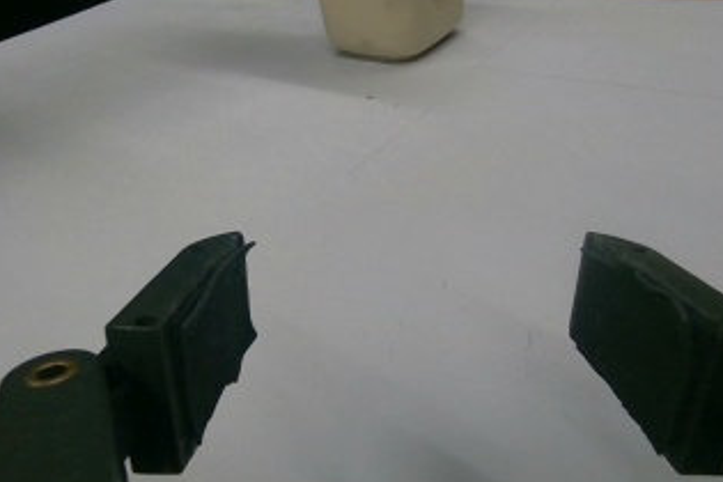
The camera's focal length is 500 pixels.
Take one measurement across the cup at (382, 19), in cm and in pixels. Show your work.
Real size ≈ 9.2 cm
Opposite edges: (324, 19), (460, 19)
Size in the image = 460 - 324 = 136 px
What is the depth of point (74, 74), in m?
0.408
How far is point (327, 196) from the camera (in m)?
0.228
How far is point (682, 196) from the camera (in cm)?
19.5
